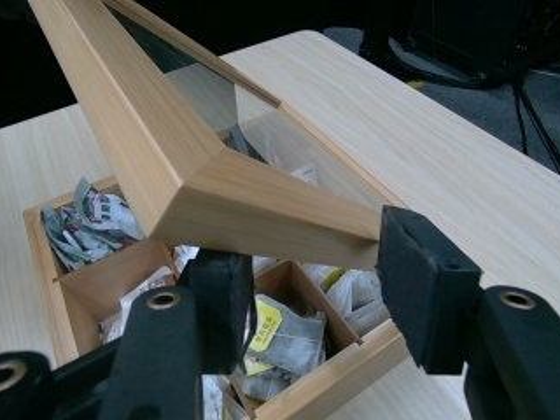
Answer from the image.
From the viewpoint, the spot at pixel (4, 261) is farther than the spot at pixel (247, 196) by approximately 275 millimetres.
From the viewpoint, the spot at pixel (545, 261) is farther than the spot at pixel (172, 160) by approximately 263 millimetres.
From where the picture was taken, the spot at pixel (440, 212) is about 372 millimetres away.
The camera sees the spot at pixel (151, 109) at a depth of 82 millimetres.
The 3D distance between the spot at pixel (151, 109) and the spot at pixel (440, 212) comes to 345 millimetres.
